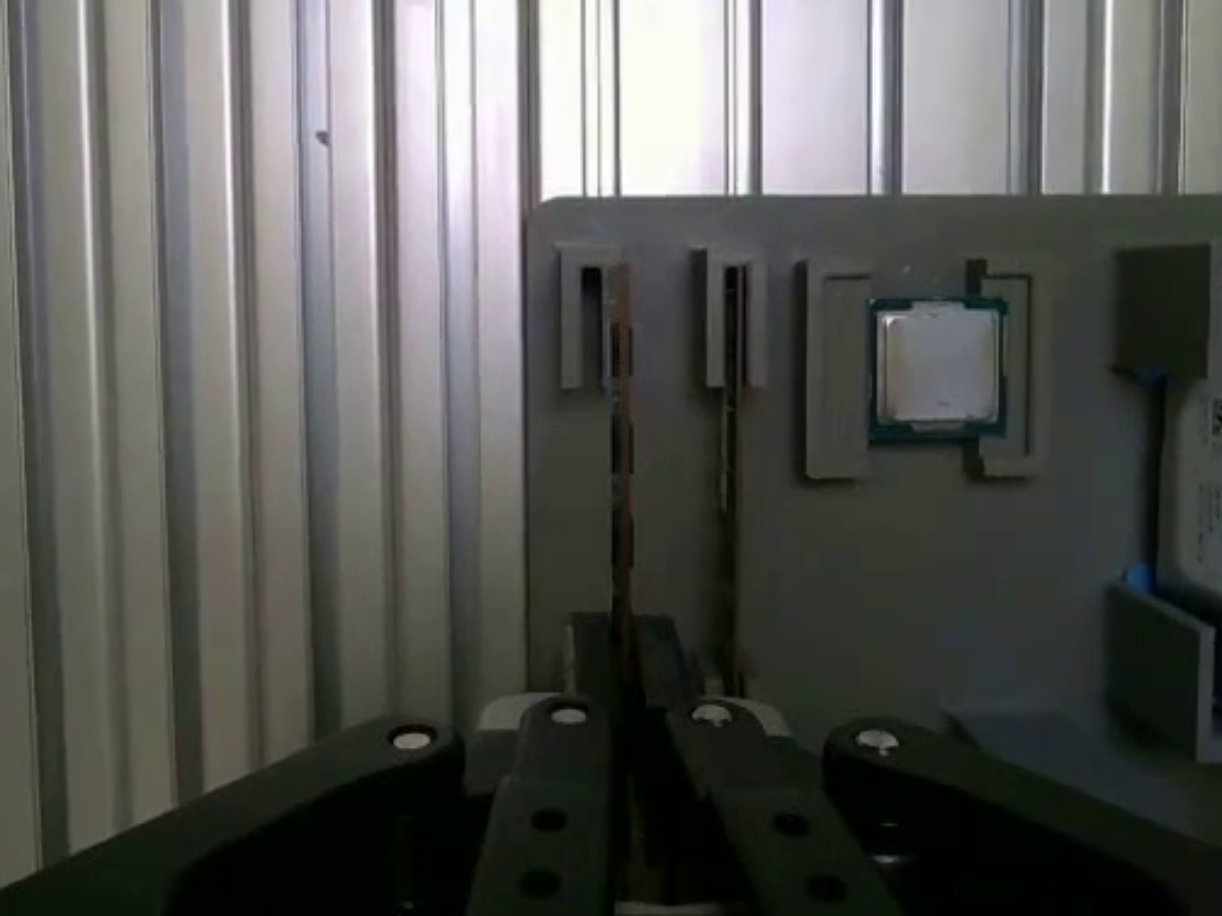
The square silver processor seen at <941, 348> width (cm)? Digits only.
3.3
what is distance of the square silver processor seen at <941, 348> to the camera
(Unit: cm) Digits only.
24.8
